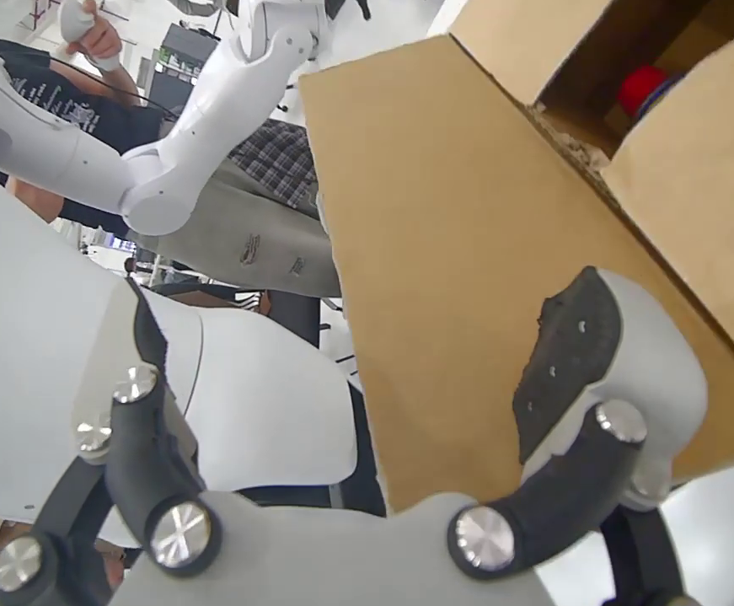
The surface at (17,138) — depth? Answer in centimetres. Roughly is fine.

About 41 cm

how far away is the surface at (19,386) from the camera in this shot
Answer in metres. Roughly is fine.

About 0.25 m

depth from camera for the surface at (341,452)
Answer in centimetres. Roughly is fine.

About 41 cm

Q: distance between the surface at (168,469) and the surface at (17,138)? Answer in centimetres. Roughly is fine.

About 54 cm

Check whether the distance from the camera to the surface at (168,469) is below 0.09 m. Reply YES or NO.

YES

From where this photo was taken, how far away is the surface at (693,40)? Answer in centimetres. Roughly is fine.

About 24 cm

